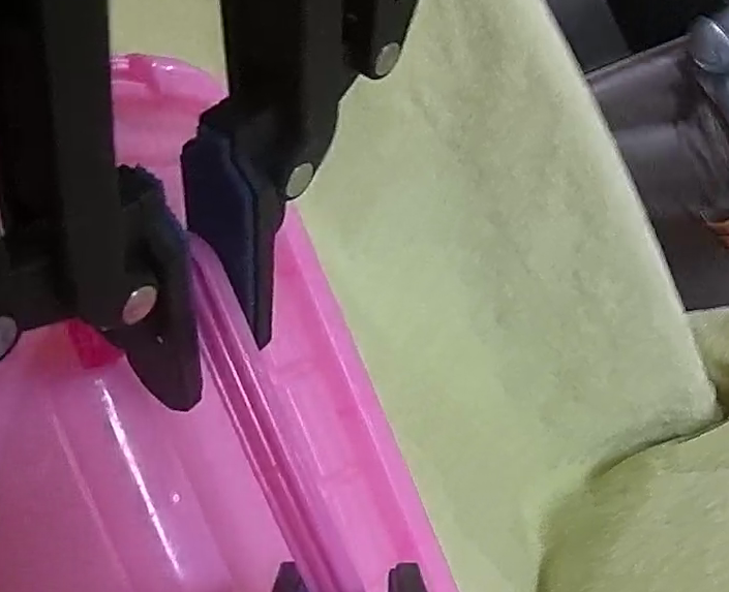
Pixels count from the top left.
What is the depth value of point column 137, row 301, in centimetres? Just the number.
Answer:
11.4
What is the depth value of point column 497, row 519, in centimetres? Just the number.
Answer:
50.3
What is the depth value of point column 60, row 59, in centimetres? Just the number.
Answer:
7.6
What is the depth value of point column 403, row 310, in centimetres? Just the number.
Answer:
46.0
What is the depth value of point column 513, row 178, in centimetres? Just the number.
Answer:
42.4
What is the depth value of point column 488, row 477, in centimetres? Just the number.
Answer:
51.5
